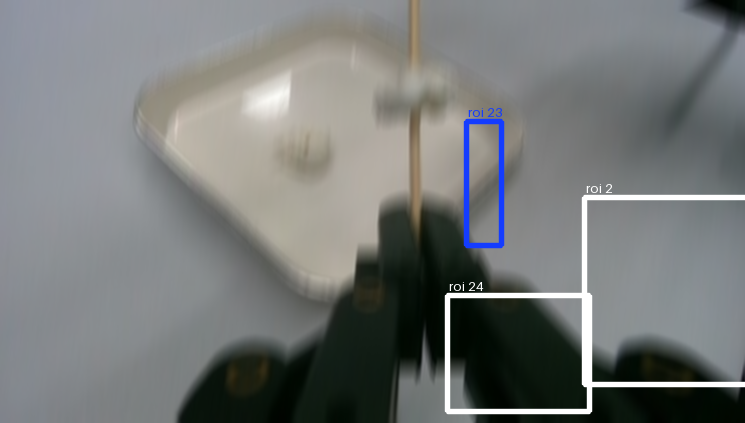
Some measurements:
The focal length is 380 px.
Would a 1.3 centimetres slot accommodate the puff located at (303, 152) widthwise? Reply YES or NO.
NO
